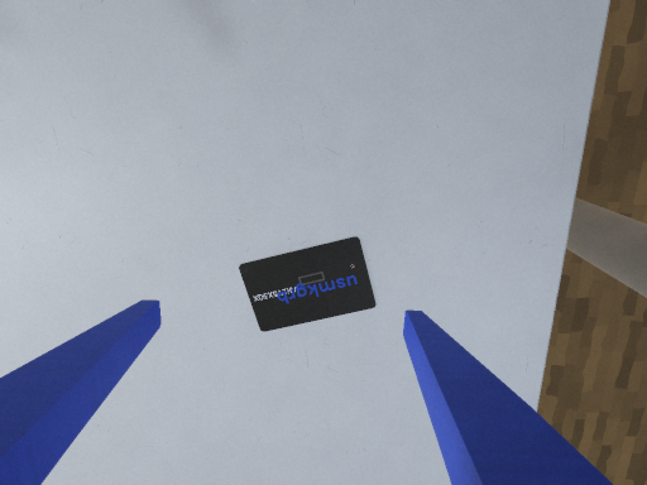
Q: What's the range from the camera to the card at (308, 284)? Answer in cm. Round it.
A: 29 centimetres from the camera.
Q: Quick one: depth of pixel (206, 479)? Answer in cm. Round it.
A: 35 centimetres.
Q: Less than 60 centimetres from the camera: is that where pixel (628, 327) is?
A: No.
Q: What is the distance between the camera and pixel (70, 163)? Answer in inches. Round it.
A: The camera is 11 inches from pixel (70, 163).
